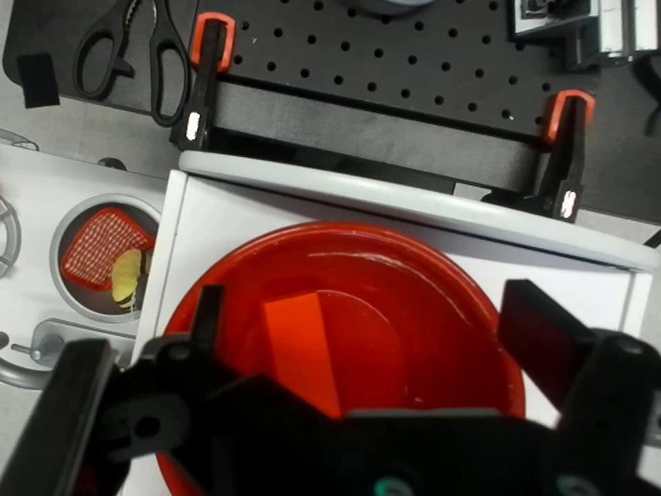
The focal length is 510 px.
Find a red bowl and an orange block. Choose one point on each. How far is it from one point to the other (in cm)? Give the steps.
Red bowl: at (421, 359), depth: about 25.1 cm
Orange block: at (295, 321), depth: about 24.8 cm
Difference in the image plane: about 6.6 cm
Depth difference = 25.1 - 24.8 = 0.3 cm
Distance = sqrt(difference in the image plane^2 + depth difference^2) = sqrt(6.6^2 + 0.3^2) = 6.6 cm
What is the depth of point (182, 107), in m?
0.382
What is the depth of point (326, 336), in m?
0.262
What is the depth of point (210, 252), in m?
0.268
